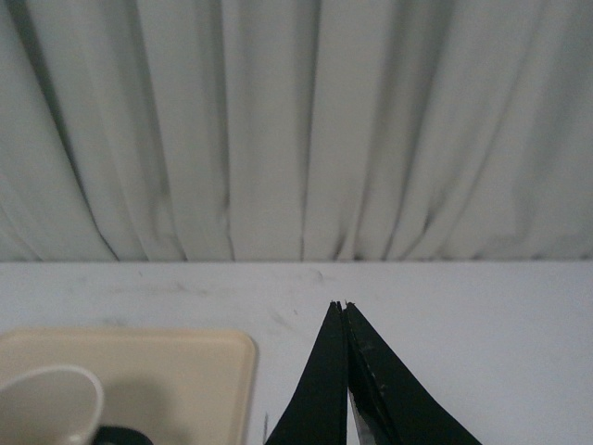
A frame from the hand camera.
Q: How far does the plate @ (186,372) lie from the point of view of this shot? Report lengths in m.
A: approx. 0.384 m
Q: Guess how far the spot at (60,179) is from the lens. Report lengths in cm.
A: approx. 46.1 cm
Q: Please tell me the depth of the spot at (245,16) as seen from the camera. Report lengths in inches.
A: approx. 13.5 in
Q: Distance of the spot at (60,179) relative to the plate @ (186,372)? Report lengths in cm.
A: approx. 29.0 cm
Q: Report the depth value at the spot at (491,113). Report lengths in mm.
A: approx. 399 mm
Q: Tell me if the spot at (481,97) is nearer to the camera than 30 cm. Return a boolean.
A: false
